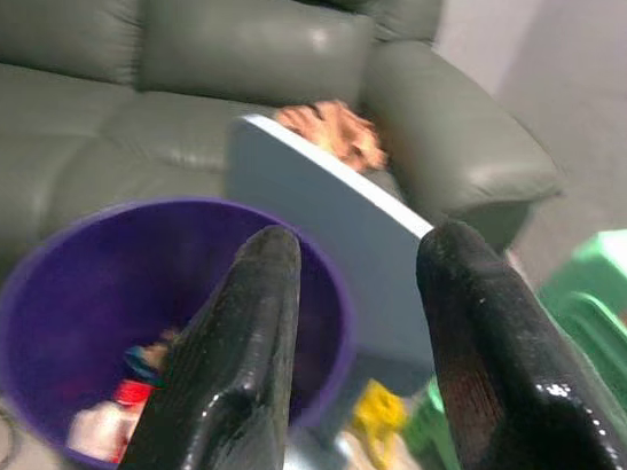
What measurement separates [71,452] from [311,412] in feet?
0.52

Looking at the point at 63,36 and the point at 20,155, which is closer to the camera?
the point at 20,155

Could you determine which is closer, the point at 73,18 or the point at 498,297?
the point at 498,297

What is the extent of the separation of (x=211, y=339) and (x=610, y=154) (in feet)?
3.85

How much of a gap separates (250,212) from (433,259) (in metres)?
0.41

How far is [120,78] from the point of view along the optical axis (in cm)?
102.3

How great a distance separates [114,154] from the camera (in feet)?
2.65

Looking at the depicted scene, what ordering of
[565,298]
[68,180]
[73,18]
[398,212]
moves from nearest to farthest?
[398,212], [565,298], [68,180], [73,18]

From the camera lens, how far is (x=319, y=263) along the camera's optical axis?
1.487 feet

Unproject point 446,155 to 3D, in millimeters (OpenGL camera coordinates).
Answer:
(231, 139, -798)

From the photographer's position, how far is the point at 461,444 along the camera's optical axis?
7.5cm

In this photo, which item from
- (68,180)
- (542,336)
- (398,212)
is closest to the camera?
(542,336)

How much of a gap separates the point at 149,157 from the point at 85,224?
413 millimetres

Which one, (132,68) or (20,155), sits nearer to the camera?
(20,155)

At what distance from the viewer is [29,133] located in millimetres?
821

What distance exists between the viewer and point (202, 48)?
3.248ft

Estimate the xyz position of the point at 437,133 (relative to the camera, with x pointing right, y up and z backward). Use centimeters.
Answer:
(22.5, 18.5, -83.2)

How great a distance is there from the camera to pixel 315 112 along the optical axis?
993mm

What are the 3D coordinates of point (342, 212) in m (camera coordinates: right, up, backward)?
(0.030, 0.024, -0.486)

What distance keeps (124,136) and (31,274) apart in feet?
1.68

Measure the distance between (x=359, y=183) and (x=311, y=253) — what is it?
0.09m

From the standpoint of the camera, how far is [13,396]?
0.32m

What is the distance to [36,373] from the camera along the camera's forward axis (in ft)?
1.31
